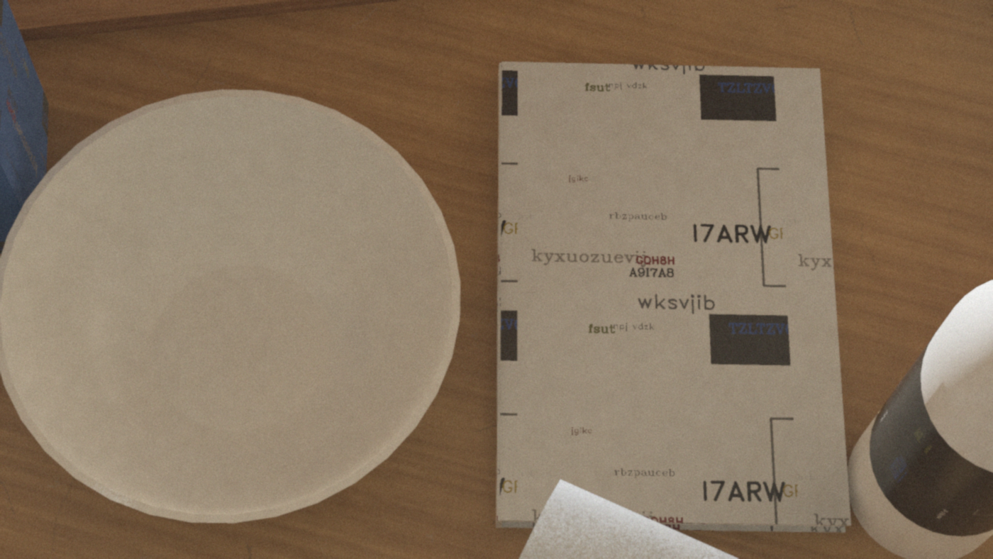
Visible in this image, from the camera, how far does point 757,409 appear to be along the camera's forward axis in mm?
706

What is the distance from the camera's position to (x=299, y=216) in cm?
72.6

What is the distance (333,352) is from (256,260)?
0.162ft

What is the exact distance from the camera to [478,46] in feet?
2.538

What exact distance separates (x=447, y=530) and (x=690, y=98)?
203 millimetres

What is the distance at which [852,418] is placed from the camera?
2.354ft

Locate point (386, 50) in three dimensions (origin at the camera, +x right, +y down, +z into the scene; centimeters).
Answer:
(-4.6, -9.5, 77.1)

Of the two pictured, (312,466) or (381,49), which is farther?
(381,49)

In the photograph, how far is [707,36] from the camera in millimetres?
779

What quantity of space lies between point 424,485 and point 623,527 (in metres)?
0.216

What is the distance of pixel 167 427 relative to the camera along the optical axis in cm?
70.1

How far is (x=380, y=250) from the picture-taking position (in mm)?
714

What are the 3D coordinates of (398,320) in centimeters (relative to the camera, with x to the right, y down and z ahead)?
(-3.7, 1.6, 70.5)

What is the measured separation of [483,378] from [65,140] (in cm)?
19.6

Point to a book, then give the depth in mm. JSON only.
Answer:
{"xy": [667, 296], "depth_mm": 722}

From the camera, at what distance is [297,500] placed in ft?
2.130

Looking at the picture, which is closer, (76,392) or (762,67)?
(76,392)

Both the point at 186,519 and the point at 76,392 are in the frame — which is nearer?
the point at 186,519
